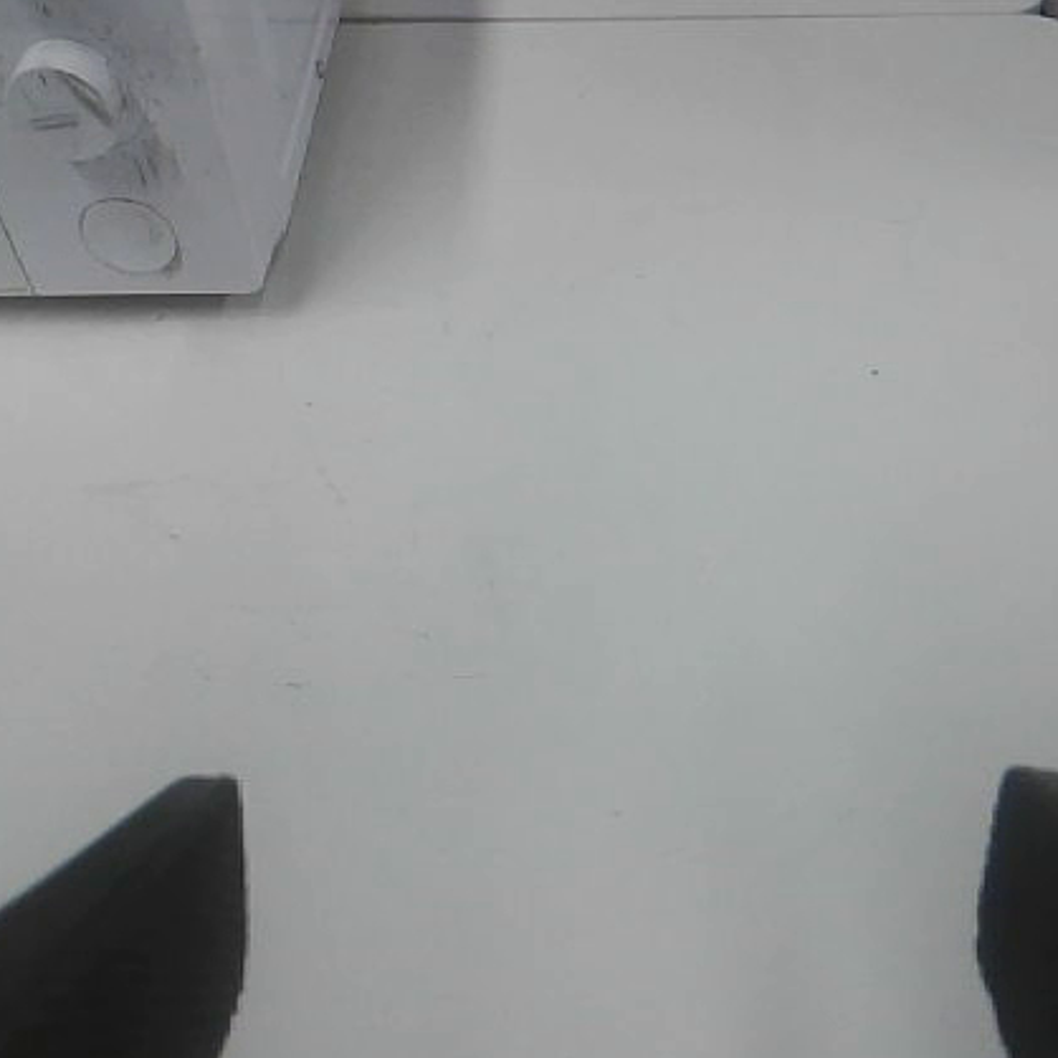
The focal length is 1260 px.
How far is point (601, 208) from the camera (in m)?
0.577
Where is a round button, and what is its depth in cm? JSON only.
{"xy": [127, 236], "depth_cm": 49.2}
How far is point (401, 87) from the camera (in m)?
0.641
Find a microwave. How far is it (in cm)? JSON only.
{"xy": [21, 135], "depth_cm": 45.7}
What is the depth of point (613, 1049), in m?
0.339
